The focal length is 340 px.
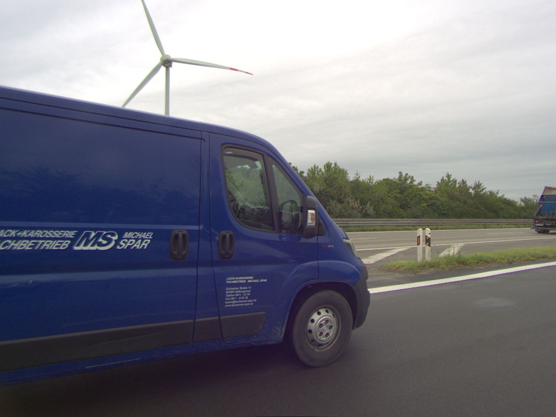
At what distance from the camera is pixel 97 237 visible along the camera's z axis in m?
2.38

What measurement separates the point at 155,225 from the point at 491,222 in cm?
4023

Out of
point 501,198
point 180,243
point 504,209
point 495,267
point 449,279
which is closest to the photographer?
point 180,243

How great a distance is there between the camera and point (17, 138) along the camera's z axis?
2185 millimetres

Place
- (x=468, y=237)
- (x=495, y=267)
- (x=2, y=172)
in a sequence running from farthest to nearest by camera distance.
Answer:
(x=468, y=237)
(x=495, y=267)
(x=2, y=172)

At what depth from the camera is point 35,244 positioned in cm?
224

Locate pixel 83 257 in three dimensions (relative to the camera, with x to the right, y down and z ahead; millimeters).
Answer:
(-1288, 315, 2326)

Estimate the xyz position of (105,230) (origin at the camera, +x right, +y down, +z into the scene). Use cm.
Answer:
(-117, 14, 238)

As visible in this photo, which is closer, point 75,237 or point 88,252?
point 75,237

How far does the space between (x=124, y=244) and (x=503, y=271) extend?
900 centimetres

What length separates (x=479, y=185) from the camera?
45.6m

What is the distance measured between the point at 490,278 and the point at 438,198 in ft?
99.0

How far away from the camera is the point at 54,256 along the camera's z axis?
2271mm

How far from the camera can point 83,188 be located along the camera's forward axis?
2.36 m

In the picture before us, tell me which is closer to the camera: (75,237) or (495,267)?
(75,237)

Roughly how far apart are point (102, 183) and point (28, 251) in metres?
0.60

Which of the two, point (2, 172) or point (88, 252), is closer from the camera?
point (2, 172)

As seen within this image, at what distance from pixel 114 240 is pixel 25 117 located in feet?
3.13

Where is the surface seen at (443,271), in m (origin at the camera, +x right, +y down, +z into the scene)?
(3.96, 1.46, 8.02)

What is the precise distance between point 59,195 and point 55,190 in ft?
0.75

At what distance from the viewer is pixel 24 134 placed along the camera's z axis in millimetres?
2276

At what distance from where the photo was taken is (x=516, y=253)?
11.0m

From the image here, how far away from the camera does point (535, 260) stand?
10.1m
